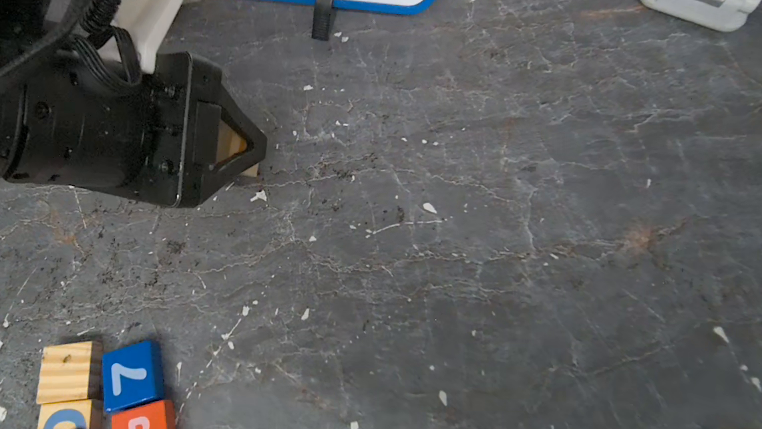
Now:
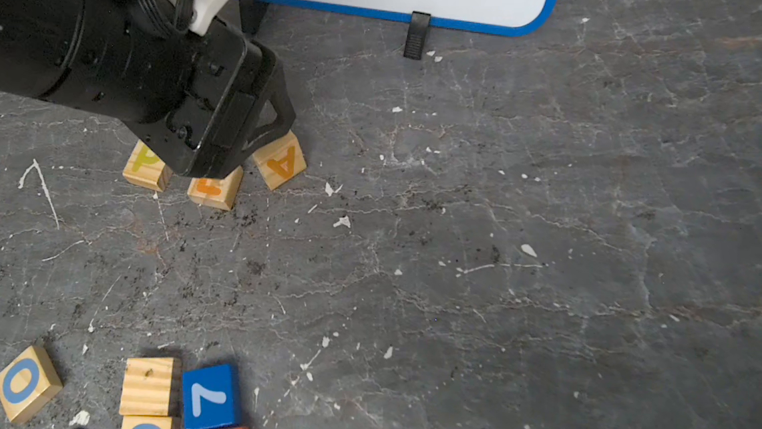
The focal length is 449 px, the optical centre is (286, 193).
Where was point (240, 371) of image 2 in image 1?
[161, 348]
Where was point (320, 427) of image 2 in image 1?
[242, 392]
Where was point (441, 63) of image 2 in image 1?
[348, 43]
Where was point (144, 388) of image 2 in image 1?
[62, 374]
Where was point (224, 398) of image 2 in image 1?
[145, 374]
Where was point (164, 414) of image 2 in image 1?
[83, 398]
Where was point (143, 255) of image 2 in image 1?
[60, 245]
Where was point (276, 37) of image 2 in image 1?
[191, 24]
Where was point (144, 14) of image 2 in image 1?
moved
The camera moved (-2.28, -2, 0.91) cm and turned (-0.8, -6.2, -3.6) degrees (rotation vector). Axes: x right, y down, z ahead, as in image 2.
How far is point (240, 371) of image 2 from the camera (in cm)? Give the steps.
Same point in image 1: (161, 348)
Lens distortion: small, but non-square pixels can throw off triangulation
Depth ≈ 26.8 cm
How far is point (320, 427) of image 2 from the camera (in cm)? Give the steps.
Same point in image 1: (242, 392)
Lens distortion: small, but non-square pixels can throw off triangulation
Depth ≈ 24.8 cm
